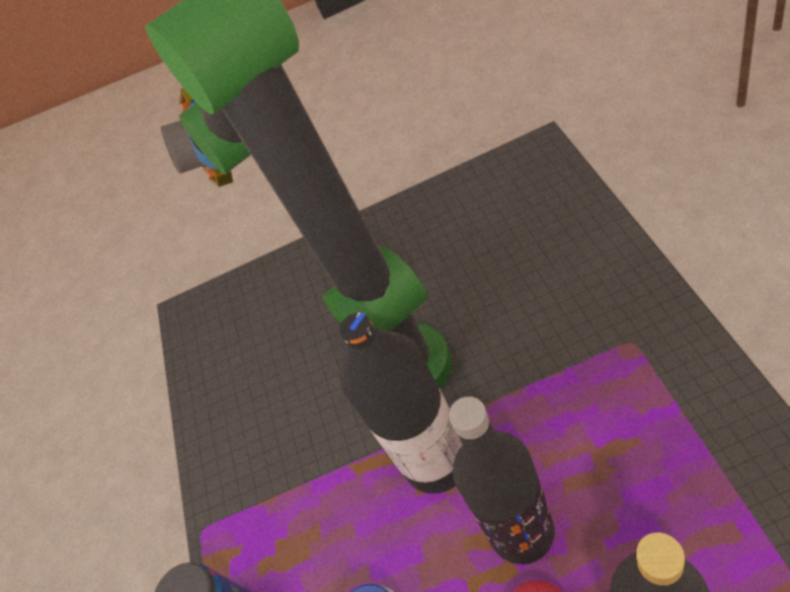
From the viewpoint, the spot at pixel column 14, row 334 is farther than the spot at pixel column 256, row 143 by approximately 1.93 m.
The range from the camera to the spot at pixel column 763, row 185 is 2.01 m.
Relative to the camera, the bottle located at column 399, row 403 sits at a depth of 0.69 m.
